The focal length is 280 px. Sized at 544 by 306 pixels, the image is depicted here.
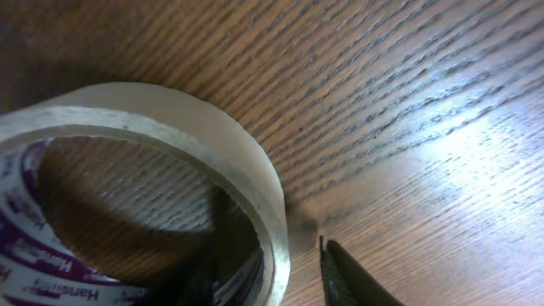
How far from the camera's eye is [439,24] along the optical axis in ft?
0.236

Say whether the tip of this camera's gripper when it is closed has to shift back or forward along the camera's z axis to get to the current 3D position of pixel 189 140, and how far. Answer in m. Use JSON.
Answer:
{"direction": "back", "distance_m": 0.038}

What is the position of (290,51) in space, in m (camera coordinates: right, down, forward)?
(0.006, -0.027, 0.074)

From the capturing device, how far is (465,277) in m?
0.112

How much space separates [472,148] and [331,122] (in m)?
0.047

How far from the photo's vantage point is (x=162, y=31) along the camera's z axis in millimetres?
71

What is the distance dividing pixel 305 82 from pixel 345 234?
0.058 metres

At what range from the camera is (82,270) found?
10.2 cm

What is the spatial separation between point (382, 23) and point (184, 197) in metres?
0.079

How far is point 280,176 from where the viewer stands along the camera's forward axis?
0.090 metres

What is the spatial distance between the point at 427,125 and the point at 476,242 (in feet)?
0.185

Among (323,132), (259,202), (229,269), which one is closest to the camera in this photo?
(259,202)

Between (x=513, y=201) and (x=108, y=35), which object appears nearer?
(x=108, y=35)

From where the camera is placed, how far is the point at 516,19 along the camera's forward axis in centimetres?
7.2

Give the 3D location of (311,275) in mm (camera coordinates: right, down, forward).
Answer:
(17, 50, 110)

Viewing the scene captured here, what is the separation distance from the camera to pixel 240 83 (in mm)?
77

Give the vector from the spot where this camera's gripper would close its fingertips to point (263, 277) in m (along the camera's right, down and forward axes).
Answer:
(-0.002, 0.000, -0.019)

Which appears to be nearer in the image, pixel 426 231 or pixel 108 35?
pixel 108 35

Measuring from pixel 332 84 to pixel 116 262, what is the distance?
0.333 ft

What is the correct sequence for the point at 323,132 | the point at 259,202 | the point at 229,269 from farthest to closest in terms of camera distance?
the point at 229,269 → the point at 323,132 → the point at 259,202

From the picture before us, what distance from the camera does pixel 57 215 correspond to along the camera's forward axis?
0.095 metres

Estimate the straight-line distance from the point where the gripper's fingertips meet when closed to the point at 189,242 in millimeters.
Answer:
30

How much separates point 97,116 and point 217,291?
0.262 ft

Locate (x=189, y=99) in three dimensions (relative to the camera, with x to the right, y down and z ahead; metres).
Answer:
(-0.022, -0.014, 0.075)

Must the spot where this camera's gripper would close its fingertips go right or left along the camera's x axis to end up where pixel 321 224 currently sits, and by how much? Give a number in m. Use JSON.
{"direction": "right", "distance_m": 0.019}

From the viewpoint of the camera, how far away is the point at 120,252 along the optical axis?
103mm

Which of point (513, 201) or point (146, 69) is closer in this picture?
point (146, 69)
